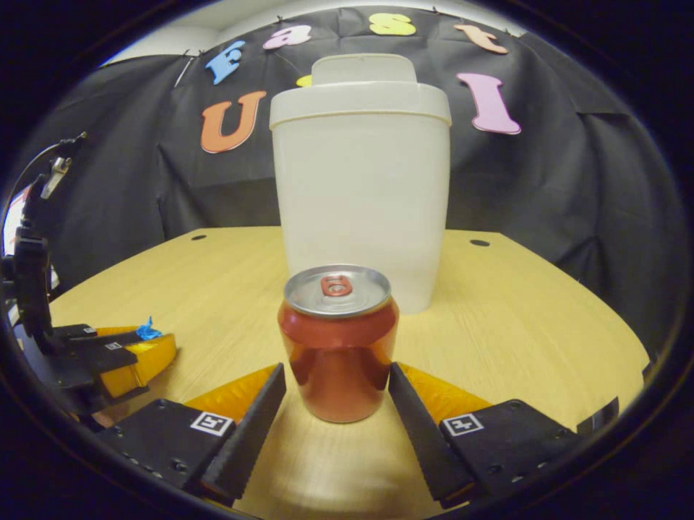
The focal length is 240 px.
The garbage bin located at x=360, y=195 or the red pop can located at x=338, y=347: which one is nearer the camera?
Of the red pop can located at x=338, y=347 and the garbage bin located at x=360, y=195, the one nearer the lens is the red pop can.

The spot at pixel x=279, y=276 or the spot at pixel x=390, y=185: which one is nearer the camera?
Of the spot at pixel x=390, y=185 and the spot at pixel x=279, y=276, the one nearer the lens is the spot at pixel x=390, y=185.

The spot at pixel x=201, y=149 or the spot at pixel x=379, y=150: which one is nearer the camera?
Of the spot at pixel x=379, y=150 and the spot at pixel x=201, y=149, the one nearer the lens is the spot at pixel x=379, y=150.

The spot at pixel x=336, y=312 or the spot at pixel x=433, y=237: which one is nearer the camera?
Of the spot at pixel x=433, y=237 and the spot at pixel x=336, y=312, the one nearer the lens is the spot at pixel x=336, y=312.

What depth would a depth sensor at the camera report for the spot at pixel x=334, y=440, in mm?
From where the picture was taken, the spot at pixel x=334, y=440 is about 111 millimeters away.

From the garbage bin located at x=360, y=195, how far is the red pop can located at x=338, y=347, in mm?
Going straight from the garbage bin located at x=360, y=195 to the red pop can located at x=338, y=347 covers 173 millimeters.

